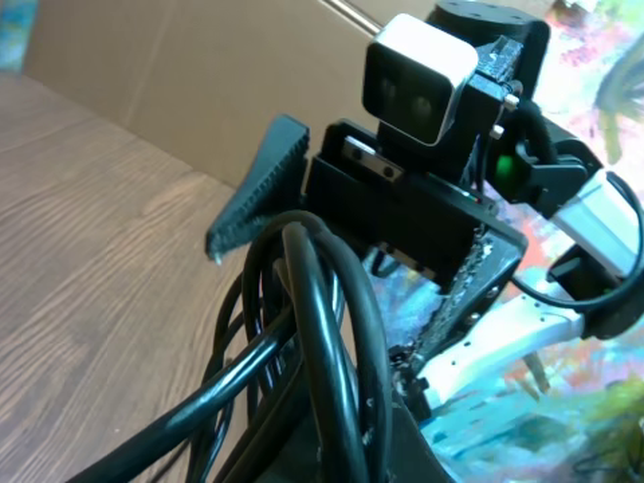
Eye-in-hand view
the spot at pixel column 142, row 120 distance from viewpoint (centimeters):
93.3
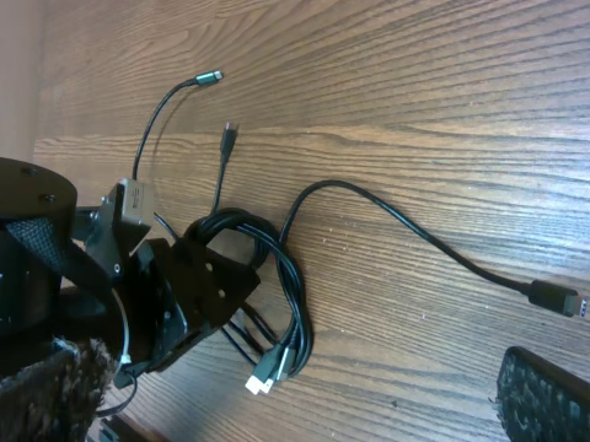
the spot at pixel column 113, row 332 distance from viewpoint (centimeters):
22.6
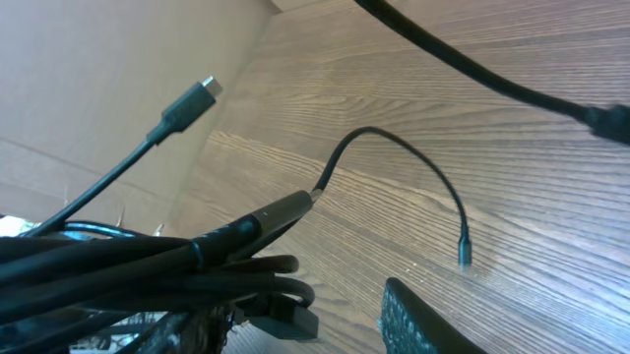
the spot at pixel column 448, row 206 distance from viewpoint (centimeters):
36.1
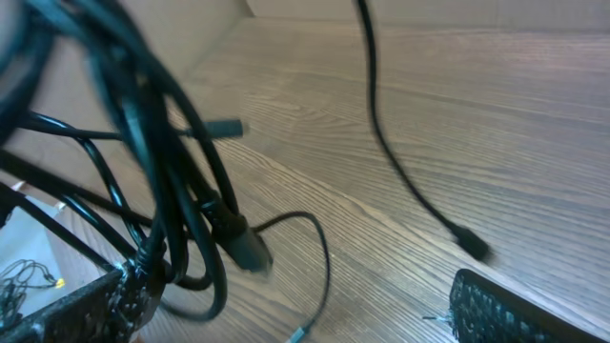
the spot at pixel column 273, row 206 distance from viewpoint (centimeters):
49.9
